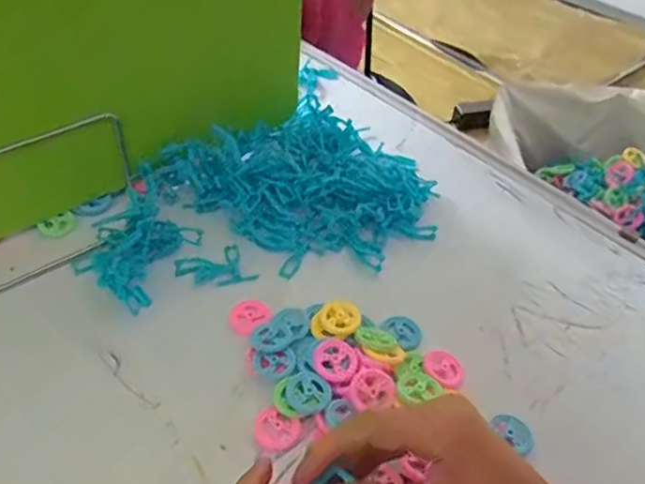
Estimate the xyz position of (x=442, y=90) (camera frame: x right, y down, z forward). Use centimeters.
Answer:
(33.5, -42.5, 166.3)

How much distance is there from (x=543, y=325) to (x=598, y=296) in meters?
0.065

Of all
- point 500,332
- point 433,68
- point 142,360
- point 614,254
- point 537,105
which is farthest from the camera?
point 433,68

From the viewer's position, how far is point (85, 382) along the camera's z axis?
456 mm

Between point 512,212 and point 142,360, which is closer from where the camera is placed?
point 142,360

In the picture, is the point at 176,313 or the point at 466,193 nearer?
the point at 176,313

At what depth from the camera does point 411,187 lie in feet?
1.730

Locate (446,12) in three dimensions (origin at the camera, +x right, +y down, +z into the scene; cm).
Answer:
(37.4, -69.3, 179.0)

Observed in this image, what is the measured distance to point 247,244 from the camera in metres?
0.490

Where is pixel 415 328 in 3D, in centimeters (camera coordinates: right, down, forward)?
(6.9, 6.4, 43.7)

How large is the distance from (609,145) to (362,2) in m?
0.495

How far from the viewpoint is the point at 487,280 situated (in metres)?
0.484

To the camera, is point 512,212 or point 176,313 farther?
point 512,212

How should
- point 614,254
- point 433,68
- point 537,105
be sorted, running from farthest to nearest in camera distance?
point 433,68
point 537,105
point 614,254

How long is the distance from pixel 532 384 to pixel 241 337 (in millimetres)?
207

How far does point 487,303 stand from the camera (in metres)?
0.466

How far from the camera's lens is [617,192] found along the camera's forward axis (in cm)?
66.9

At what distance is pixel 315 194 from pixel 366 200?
4.4 cm

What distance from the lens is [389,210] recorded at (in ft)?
1.653

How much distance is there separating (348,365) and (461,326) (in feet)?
0.344

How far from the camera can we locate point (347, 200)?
1.667 feet

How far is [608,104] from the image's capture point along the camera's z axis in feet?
2.465

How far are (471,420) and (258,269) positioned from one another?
0.238 metres
